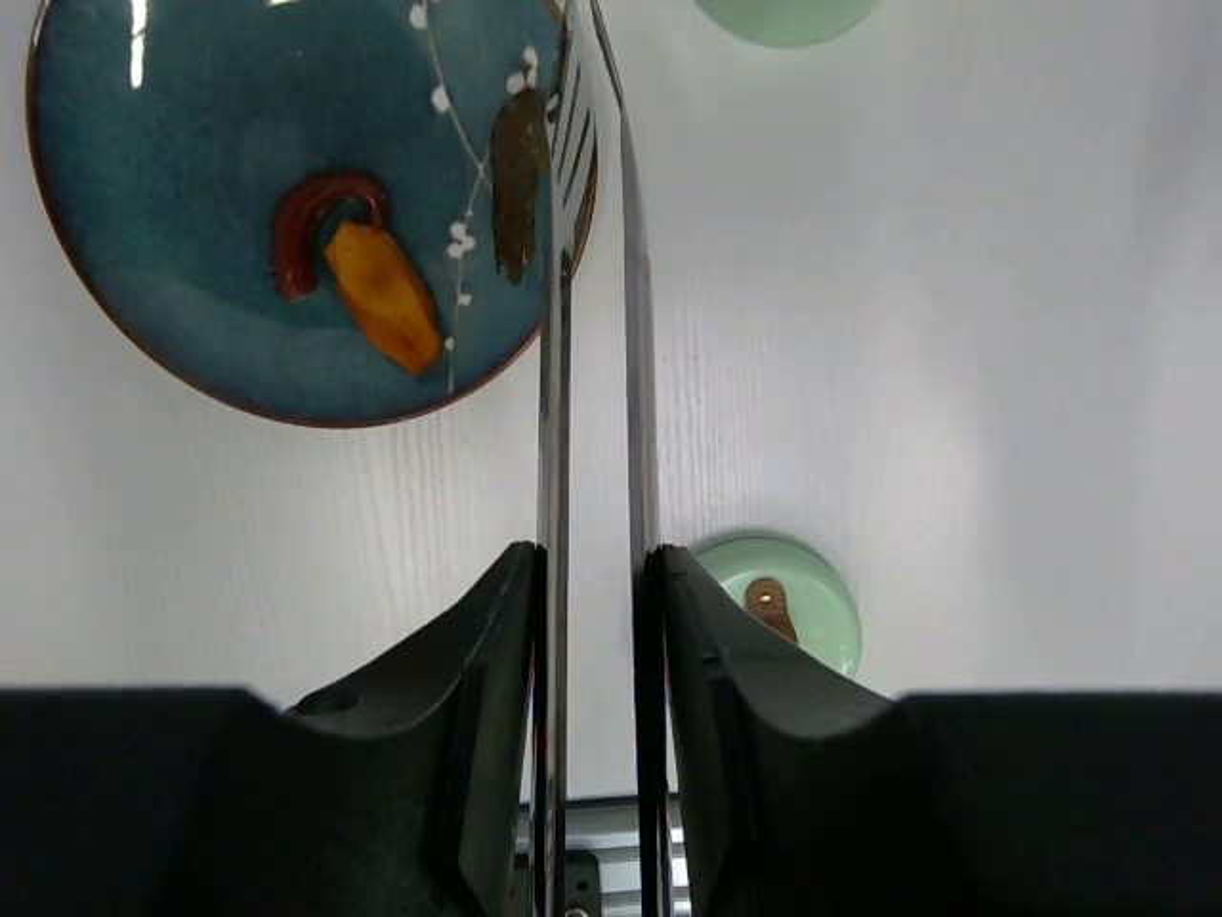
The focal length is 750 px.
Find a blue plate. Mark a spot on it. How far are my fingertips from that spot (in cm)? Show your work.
Where the fingertips would meet: pixel (604, 562), depth ≈ 14.9 cm
Blue plate: pixel (180, 113), depth ≈ 29.4 cm
Forward = object depth - fingertip depth = 29.4 - 14.9 = 14.5 cm
Right of the fingertips ≈ -17.1 cm
Down from the fingertips ≈ -16.0 cm
Distance = √(forward² + right² + down²) = √(14.5² + (-17.1)² + (-16.0)²) = 27.5 cm
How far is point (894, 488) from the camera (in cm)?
36.9
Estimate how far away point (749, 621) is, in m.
0.103
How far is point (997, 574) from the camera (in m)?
0.385
